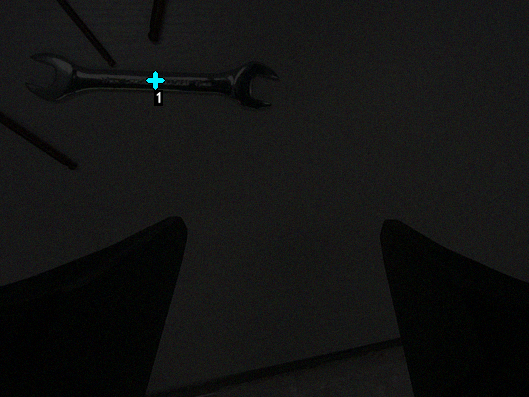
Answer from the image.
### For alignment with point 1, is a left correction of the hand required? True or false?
true

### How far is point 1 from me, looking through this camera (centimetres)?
roughly 27.9 cm

